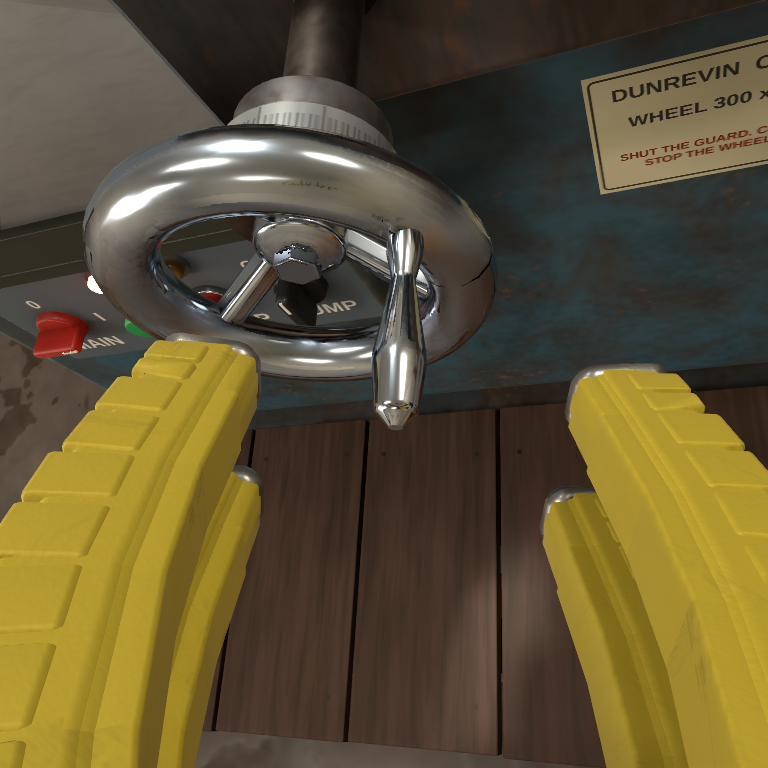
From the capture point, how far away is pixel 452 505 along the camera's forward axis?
2.668 feet

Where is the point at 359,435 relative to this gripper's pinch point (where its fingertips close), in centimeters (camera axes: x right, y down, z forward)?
(-3.6, 5.0, 74.9)

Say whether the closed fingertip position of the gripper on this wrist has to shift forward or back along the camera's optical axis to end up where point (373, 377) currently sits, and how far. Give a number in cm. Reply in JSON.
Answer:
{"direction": "forward", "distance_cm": 4.3}

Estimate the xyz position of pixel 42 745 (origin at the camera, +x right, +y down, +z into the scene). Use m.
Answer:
(-0.030, 0.032, 0.063)

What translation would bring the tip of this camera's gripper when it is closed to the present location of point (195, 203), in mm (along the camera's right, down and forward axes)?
(-58, -65, 52)

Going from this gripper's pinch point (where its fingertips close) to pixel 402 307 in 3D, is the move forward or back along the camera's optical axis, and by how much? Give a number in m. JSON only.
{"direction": "forward", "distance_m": 0.048}

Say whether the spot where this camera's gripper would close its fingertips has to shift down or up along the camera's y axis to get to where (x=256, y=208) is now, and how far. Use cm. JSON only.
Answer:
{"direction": "up", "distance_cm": 6.4}

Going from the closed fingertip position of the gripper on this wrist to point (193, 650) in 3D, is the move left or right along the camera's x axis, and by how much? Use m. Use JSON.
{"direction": "left", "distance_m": 0.035}

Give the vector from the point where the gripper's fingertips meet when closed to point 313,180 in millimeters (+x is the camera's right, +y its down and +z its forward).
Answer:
(-24, -70, 45)

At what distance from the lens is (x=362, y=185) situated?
7.63 inches

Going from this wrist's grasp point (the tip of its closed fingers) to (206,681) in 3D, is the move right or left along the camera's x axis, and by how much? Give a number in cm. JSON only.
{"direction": "left", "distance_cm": 3.4}

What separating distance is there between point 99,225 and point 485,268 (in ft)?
0.398

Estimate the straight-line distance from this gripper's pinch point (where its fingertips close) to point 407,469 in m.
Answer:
0.712

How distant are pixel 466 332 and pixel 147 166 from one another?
0.403 ft

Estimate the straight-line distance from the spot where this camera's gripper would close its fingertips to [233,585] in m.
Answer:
0.043

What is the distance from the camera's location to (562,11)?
0.333 m

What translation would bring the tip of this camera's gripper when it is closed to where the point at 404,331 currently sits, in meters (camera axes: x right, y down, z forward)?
(0.000, -0.029, 0.044)

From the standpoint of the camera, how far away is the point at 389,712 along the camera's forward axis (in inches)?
29.52

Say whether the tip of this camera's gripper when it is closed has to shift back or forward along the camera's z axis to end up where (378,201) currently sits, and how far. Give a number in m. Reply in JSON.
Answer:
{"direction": "forward", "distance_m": 0.050}

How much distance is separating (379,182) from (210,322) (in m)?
0.117
